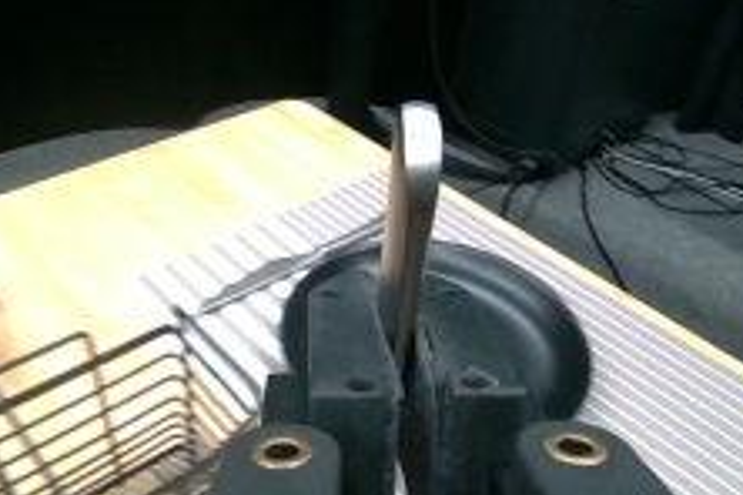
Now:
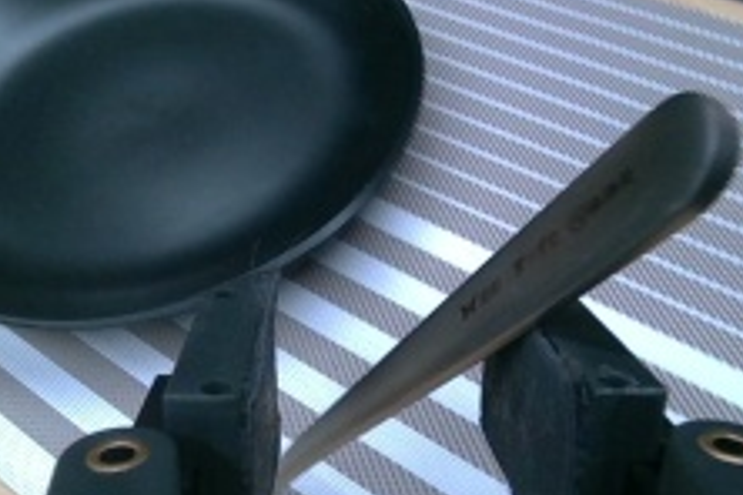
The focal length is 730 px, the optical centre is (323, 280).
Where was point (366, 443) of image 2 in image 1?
out of view
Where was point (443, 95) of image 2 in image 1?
[593, 384]
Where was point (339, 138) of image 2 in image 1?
[539, 393]
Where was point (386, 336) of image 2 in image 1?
out of view
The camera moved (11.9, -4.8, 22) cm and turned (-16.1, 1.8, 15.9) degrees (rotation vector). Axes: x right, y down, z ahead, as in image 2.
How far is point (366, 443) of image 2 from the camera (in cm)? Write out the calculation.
Match in image 1: out of view, so can't triangulate
Depth ~ 21.3 cm
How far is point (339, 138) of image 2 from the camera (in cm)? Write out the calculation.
Match in image 1: (539, 393)
Lens distortion: small
Corrected for the turn = (539, 393) rotated by (16.1, -1.8, -15.9) degrees = (510, 129)
Disparity in x = 510 - 339 = 171 px
Pixels from centre = 510 - 323 = 187 px
Depth = (focal length * move right - pixels from centre * move ahead) / disparity = (730 * 11.9 - 187 * 22) / 171 = (8687 - 4114) / 171 = 4573 / 171 = 26.7 cm
